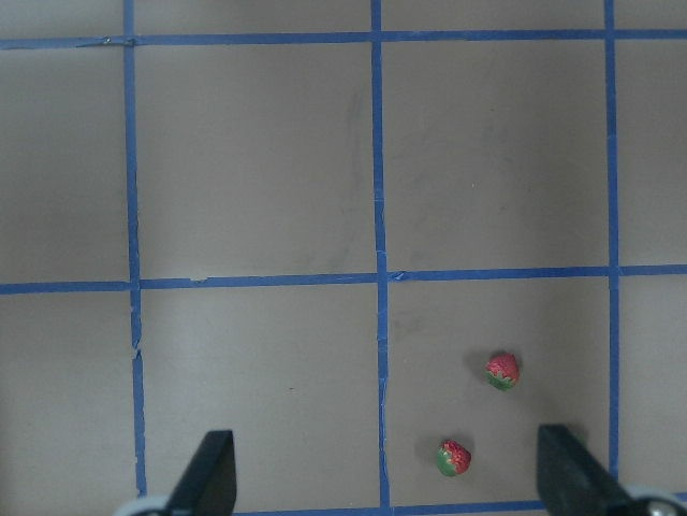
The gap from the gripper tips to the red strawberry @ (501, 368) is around 35.3 cm.
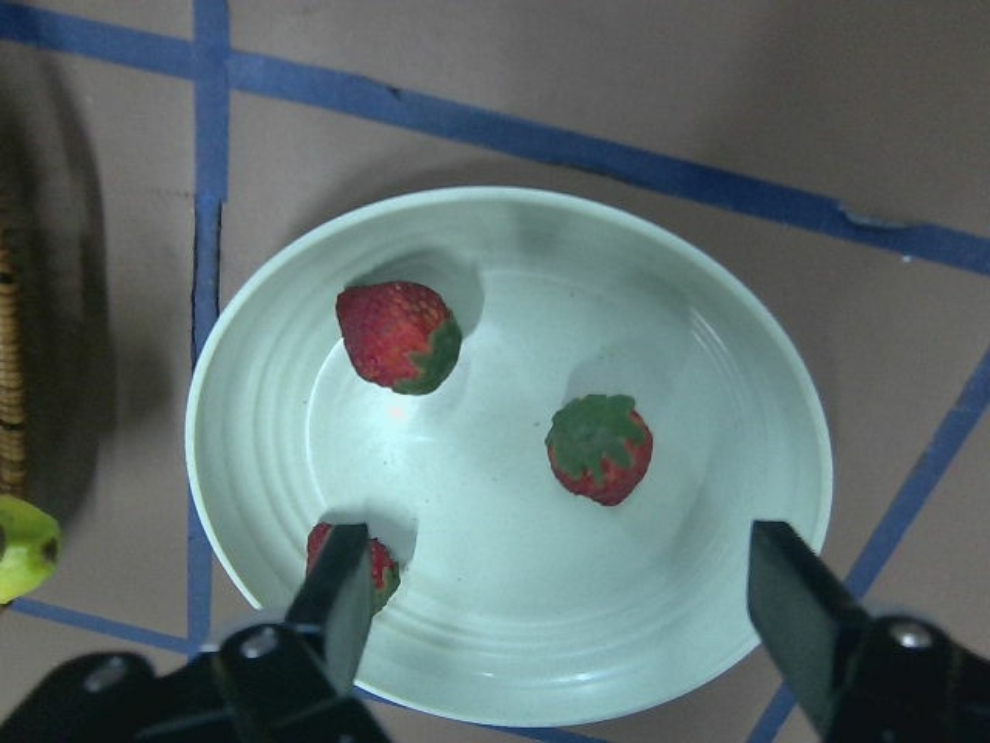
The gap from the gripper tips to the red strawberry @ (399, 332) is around 7.3 cm.
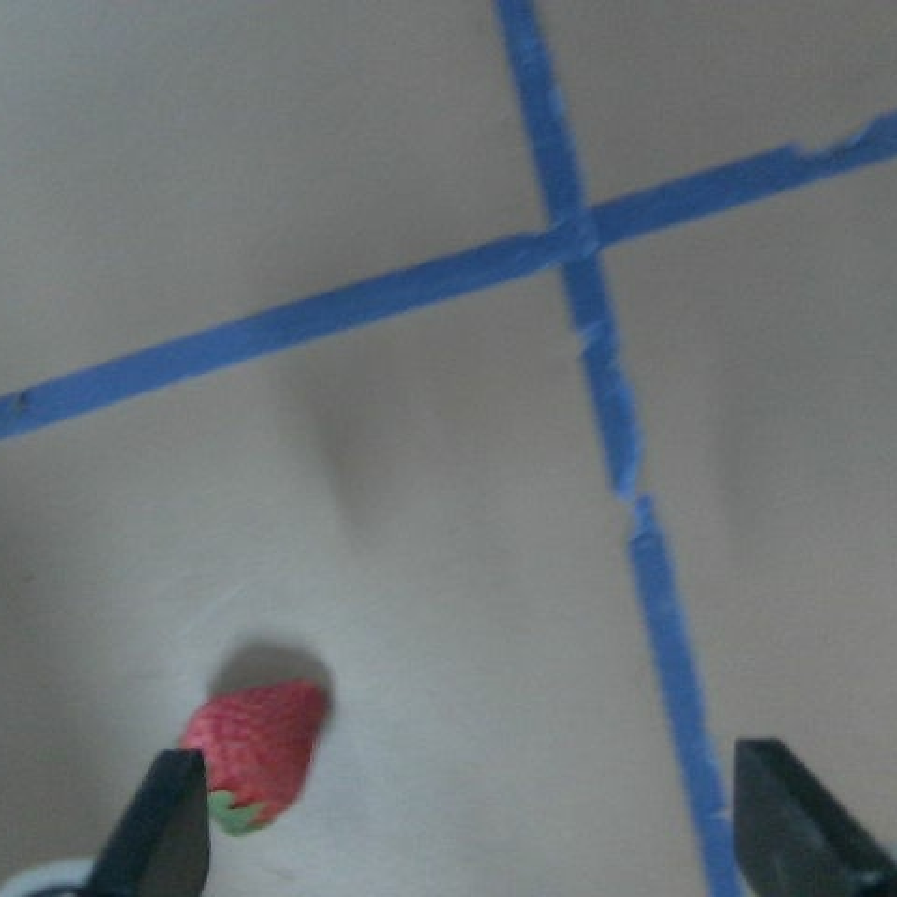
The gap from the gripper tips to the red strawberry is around 5.6 cm.
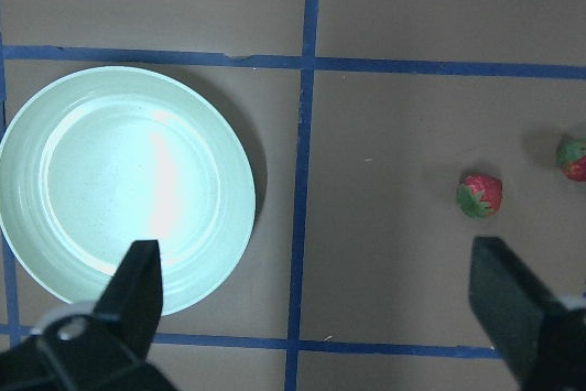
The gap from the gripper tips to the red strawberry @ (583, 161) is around 29.8 cm.
